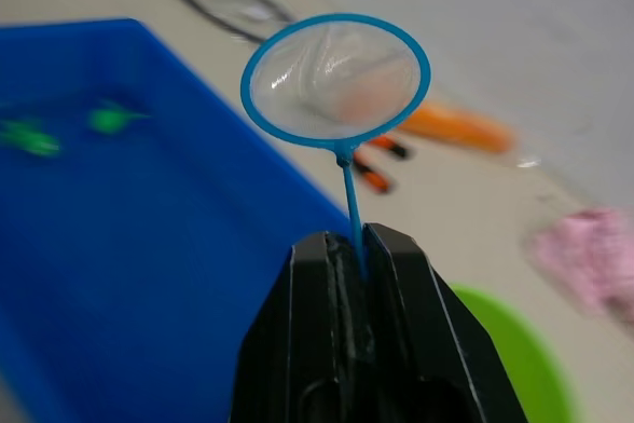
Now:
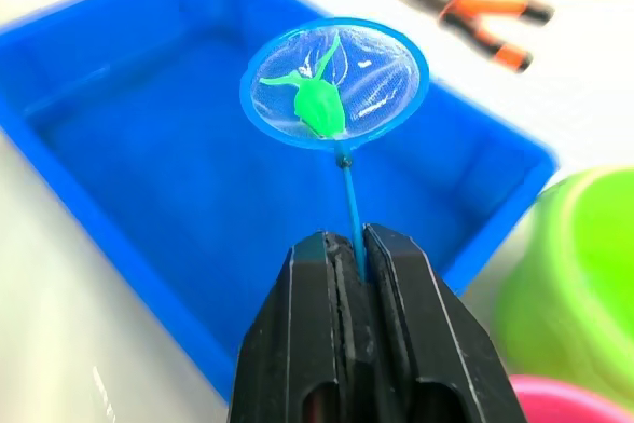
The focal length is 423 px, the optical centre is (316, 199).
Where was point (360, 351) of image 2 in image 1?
on the gripper
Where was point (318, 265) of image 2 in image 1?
on the gripper
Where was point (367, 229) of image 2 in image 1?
on the gripper
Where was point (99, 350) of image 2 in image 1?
out of view
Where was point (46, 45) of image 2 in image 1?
out of view
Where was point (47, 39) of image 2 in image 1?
out of view
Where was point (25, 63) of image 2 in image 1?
out of view
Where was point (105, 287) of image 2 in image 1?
out of view
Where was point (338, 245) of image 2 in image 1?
on the gripper
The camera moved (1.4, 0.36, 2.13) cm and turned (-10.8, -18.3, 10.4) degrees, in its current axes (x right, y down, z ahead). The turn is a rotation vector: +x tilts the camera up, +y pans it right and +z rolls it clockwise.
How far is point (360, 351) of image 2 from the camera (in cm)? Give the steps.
Match in image 1: it moves with the camera, so can't triangulate
Estimated depth ≈ 6.2 cm
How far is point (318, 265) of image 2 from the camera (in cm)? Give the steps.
Match in image 1: it moves with the camera, so can't triangulate
Estimated depth ≈ 7.2 cm
